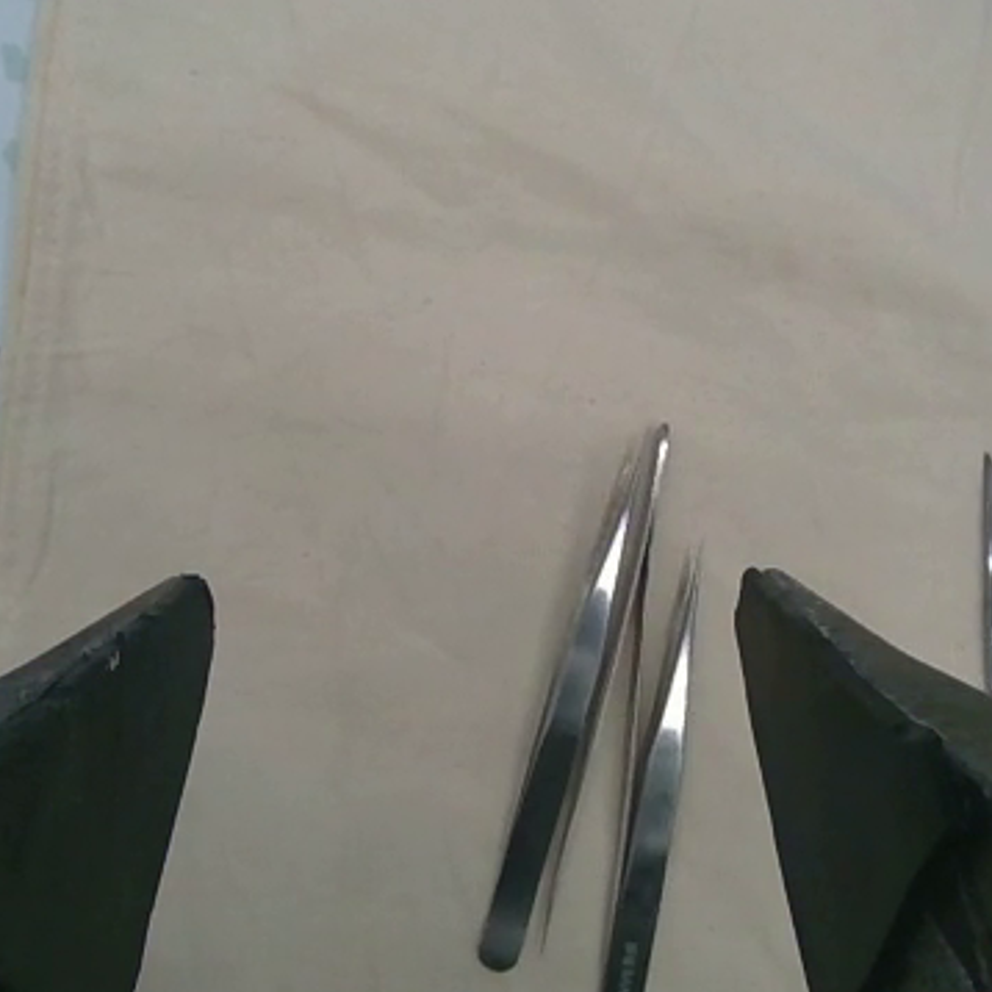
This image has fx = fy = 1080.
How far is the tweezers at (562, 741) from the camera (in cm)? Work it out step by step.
Physical span ≈ 13.7 cm
Edge pixels: (495, 967), (658, 426)
Span in pixels = sqrt((658 - 495)^2 + (967 - 426)^2) = 565 px
Distance from the camera = focal length * physical span / span in pixels = 1080 * 13.7 / 565 = 26.2 cm
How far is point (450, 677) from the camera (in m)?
0.265
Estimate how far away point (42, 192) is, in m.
0.274
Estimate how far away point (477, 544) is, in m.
0.271
